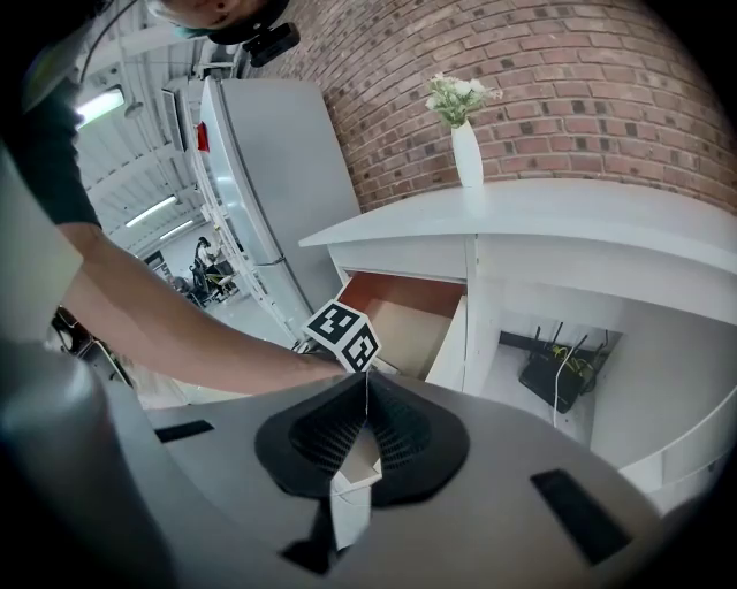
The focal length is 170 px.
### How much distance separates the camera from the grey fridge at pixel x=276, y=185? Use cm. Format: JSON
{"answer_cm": 58}

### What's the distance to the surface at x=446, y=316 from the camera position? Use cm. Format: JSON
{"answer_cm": 34}

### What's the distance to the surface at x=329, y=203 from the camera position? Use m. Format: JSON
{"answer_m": 0.77}

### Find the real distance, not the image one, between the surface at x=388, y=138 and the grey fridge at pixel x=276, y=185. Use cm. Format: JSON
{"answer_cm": 53}

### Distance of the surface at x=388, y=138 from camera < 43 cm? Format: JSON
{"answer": false}

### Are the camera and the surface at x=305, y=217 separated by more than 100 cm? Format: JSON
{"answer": false}

